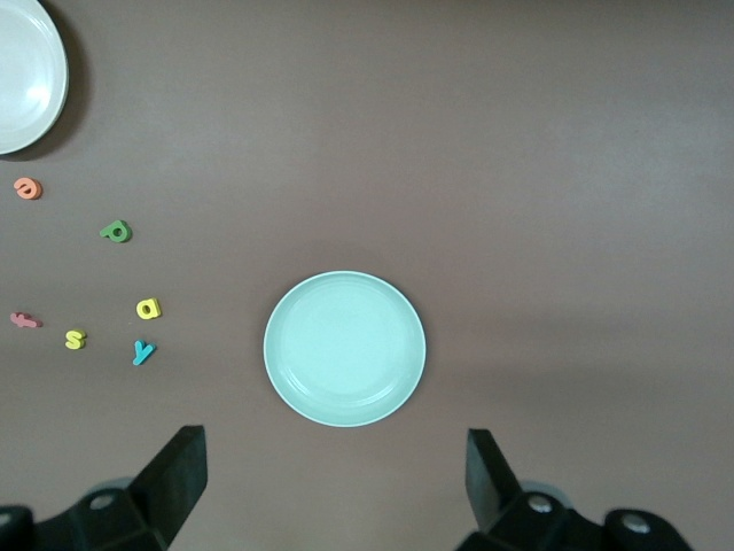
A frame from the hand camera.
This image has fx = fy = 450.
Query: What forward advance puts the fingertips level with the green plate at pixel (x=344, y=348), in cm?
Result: 39.3
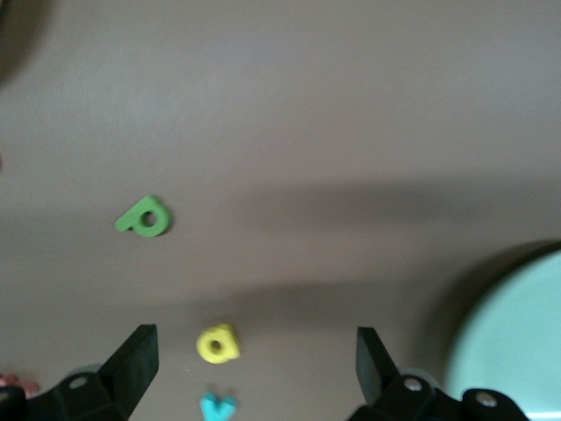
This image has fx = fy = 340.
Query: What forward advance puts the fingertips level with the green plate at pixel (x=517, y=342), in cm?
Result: 6.4
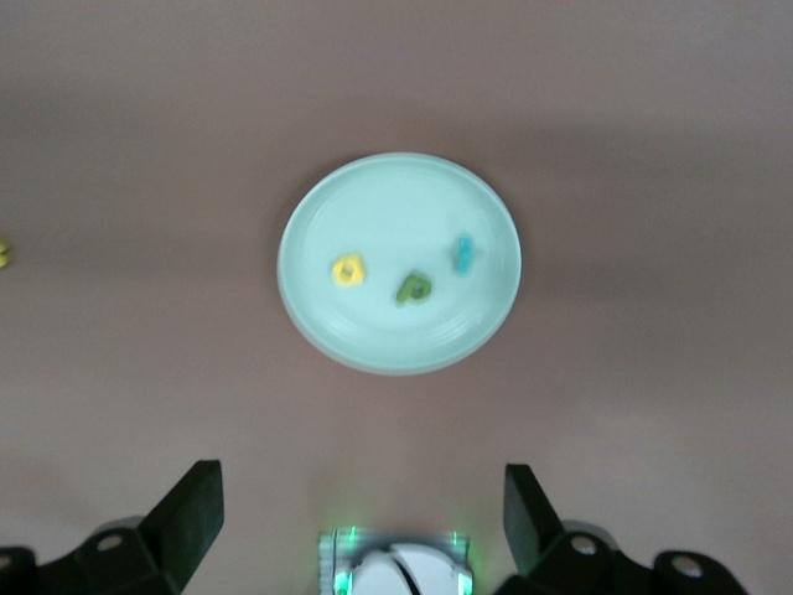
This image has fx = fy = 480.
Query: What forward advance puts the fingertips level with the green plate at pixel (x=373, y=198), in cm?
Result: 23.4
